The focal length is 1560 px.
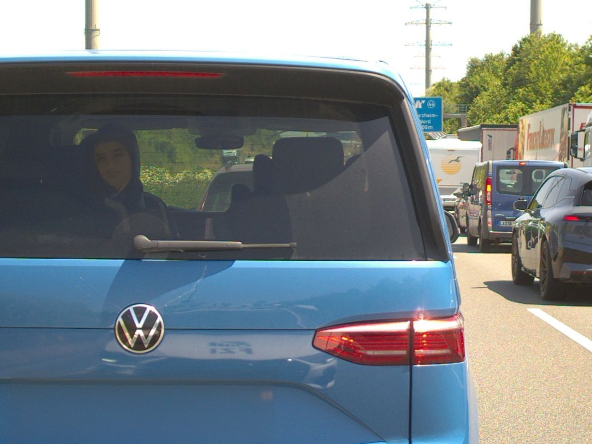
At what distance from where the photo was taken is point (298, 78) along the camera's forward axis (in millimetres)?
4109

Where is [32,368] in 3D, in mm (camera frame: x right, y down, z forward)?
(-694, 382, 4109)

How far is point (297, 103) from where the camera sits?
164 inches

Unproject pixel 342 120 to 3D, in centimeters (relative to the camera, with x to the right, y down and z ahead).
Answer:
(12, -27, 419)

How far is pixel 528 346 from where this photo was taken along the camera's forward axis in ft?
46.2

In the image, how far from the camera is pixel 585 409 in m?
10.3

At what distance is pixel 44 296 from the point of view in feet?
13.5

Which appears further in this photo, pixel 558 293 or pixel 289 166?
pixel 558 293

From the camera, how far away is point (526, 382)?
11.6 m

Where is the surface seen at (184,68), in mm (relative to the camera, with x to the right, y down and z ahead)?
(-343, -470, 4805)

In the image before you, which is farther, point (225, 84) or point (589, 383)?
point (589, 383)

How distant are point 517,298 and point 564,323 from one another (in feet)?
11.1

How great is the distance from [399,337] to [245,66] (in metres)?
0.92

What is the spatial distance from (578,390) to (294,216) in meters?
7.39

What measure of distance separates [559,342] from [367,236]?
1056cm

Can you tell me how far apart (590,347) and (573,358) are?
2.30ft

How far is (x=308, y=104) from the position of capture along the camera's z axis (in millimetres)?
4193

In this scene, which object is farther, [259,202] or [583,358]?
[583,358]

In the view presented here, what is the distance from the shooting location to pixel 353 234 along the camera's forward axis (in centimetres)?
422

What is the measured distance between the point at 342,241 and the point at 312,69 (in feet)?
1.67

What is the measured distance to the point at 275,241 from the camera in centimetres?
439

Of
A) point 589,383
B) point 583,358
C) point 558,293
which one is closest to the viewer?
point 589,383

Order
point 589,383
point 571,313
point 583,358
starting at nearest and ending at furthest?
point 589,383, point 583,358, point 571,313
